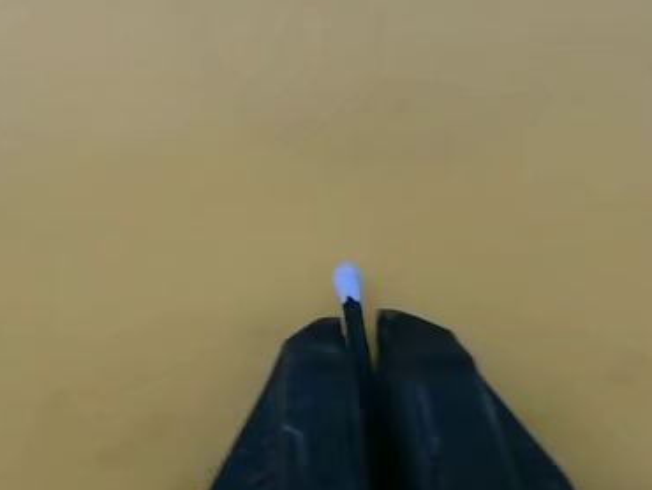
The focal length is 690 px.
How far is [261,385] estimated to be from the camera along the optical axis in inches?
3.69

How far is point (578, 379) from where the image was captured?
0.097m

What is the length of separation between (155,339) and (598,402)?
0.208ft

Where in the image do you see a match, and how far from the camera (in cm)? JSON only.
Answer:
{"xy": [349, 288], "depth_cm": 10.6}

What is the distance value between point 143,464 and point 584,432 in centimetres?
5.8

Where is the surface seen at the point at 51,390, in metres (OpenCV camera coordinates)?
(-0.039, 0.020, 0.094)

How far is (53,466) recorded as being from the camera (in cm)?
8.6

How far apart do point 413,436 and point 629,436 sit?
0.040m

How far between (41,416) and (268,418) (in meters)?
0.037

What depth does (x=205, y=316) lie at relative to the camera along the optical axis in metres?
0.103

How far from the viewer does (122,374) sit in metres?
0.096

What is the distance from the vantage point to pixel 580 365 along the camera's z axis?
9.9cm

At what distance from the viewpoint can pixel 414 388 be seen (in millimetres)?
75

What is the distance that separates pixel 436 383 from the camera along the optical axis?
0.249 ft

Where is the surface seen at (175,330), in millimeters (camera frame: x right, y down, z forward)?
(-23, 13, 101)
